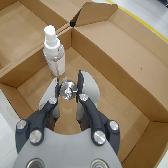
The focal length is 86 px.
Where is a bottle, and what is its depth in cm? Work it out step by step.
Pixel: (53, 53)
Edge pixels: (43, 55), (63, 46)
Size in the image = √((63 − 43)² + (55 − 46)²) = 22 px
Real size ≈ 3.9 cm
Distance from the camera = focal length × real size / size in the image = 86 × 3.9 / 22 = 15.2 cm
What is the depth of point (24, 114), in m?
0.163
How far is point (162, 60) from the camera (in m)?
0.272
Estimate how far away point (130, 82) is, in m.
0.189
